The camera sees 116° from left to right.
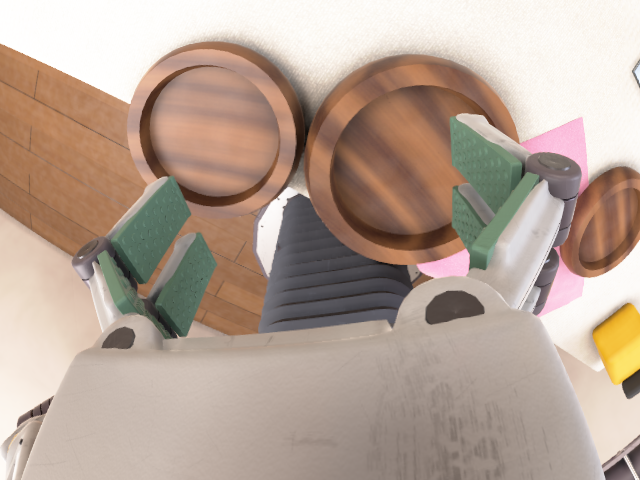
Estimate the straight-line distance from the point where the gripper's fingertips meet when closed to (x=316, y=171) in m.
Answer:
0.142

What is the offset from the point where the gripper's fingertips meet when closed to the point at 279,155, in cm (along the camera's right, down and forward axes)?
(-3.5, -5.8, 14.5)

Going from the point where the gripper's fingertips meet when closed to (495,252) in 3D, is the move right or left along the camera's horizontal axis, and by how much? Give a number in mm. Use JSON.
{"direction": "right", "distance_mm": 32}

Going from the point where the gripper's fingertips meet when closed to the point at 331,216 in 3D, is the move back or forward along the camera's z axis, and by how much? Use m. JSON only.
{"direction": "forward", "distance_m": 0.163}

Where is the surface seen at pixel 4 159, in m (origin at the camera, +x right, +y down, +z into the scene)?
(-1.678, -0.428, 1.040)

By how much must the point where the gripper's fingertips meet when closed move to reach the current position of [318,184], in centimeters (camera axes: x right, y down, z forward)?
(0.0, -3.1, 14.4)

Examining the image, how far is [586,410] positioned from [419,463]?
2.396 meters

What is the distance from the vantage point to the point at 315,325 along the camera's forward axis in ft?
1.641

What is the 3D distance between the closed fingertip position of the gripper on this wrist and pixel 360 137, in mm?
164

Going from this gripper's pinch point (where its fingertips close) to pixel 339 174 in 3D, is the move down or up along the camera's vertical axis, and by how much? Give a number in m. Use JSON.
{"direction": "up", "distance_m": 0.044}

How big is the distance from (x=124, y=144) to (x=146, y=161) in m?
1.021

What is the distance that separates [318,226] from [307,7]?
542 mm

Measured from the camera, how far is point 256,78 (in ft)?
0.756

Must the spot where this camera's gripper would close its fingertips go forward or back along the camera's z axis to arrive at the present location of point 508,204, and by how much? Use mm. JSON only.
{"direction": "back", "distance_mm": 72}

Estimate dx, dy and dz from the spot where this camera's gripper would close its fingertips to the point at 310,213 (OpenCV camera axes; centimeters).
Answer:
(-2.3, -5.0, 66.6)

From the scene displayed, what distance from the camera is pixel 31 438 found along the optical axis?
0.107 m

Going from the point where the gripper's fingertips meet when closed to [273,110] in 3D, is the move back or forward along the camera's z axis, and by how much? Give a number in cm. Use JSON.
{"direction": "forward", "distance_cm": 12.0}

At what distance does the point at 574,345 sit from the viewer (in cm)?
51.8

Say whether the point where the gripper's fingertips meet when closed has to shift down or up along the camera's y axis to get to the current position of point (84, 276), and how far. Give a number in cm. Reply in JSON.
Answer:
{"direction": "down", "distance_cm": 2.9}

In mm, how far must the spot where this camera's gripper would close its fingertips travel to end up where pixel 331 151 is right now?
138
